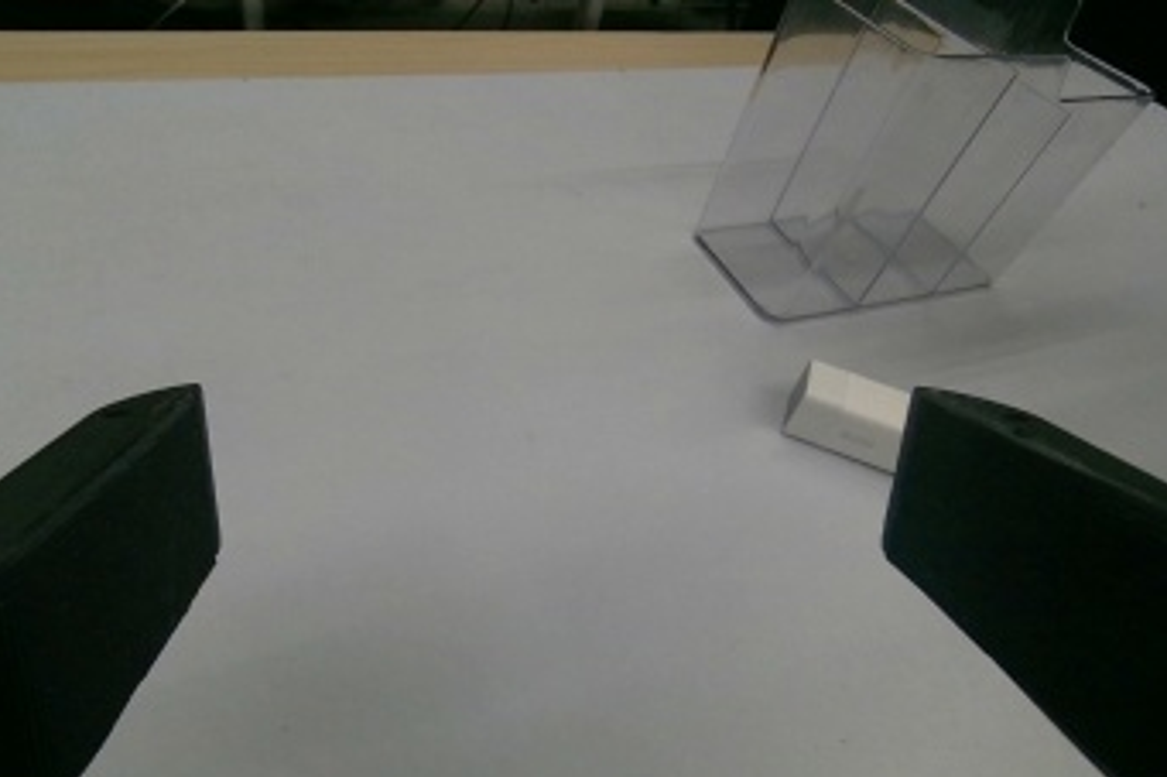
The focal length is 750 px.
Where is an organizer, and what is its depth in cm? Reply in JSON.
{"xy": [932, 114], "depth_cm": 22.9}
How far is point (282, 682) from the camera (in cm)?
16.7
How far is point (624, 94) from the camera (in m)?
0.392
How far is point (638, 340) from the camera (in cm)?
26.3
